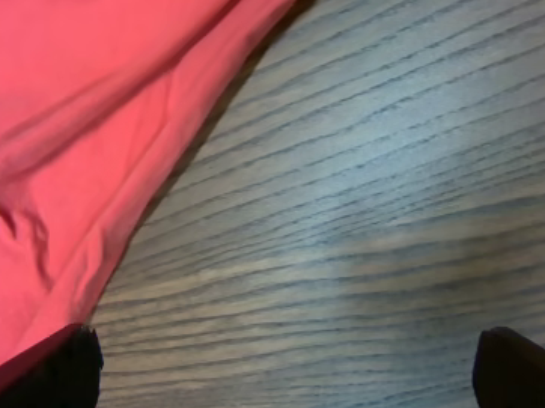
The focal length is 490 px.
How far do the fingertips need to slide left or right to match up with the red cloth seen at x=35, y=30?
Estimate: 13.5 cm left.
Checking: how far is the red cloth from my camera right now?
Around 25.9 cm.
